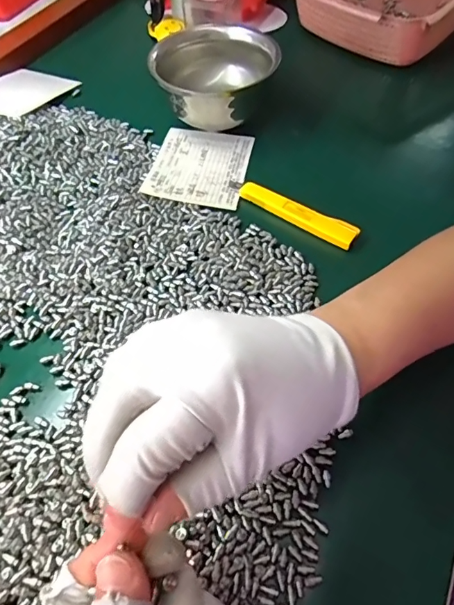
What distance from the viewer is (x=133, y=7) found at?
661 mm

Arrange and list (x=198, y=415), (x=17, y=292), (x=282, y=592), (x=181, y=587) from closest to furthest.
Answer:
(x=198, y=415) → (x=181, y=587) → (x=282, y=592) → (x=17, y=292)

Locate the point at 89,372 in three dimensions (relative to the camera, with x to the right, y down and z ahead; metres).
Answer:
(-0.096, 0.048, 0.319)

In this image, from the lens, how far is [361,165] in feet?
1.59

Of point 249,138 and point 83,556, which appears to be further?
point 249,138

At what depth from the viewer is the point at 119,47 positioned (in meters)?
0.70

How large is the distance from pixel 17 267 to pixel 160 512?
0.856ft

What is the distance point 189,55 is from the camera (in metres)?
0.45

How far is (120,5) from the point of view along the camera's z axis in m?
0.67

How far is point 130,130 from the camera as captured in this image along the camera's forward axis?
18.48 inches

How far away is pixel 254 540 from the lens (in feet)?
0.84

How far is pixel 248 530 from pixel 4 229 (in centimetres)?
30.7

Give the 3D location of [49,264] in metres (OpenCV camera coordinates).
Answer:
(-0.144, -0.031, 0.372)

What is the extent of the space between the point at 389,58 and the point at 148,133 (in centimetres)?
29.7

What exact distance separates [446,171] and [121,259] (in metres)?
0.33

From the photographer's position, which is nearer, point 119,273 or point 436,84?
point 119,273

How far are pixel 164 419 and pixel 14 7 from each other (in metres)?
0.64

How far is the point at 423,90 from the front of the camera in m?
0.53

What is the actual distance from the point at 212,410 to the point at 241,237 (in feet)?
0.76

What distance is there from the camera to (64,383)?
0.32 m

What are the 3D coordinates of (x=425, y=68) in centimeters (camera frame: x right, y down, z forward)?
(23.9, -28.1, 52.7)

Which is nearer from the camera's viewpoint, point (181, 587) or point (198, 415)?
point (198, 415)

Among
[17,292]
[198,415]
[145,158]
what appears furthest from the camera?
[145,158]
